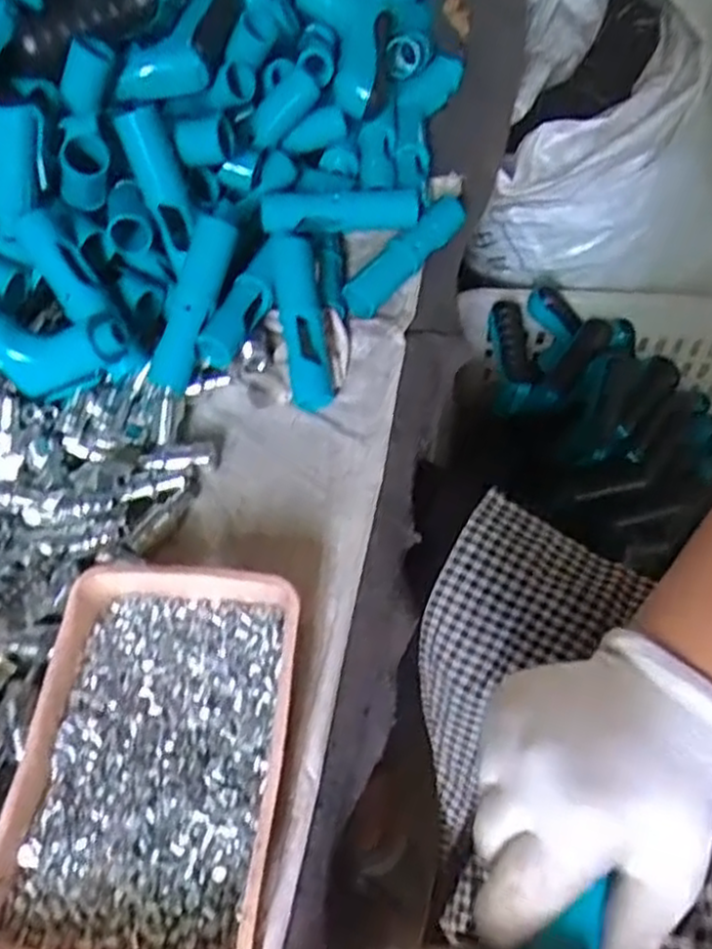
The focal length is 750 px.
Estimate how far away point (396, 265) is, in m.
0.574
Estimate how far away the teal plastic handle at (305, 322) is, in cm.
54.3
